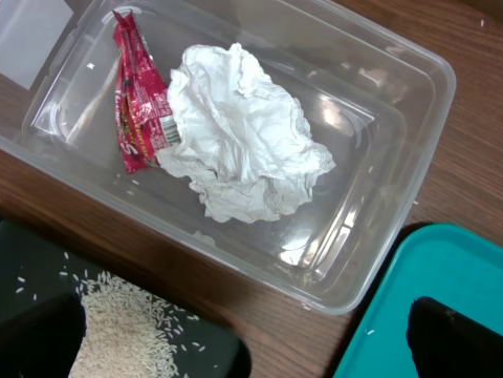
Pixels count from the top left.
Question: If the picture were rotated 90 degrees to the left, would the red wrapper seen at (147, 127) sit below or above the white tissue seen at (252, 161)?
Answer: below

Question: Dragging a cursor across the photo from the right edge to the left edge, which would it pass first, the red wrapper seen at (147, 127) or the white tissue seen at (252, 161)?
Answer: the white tissue

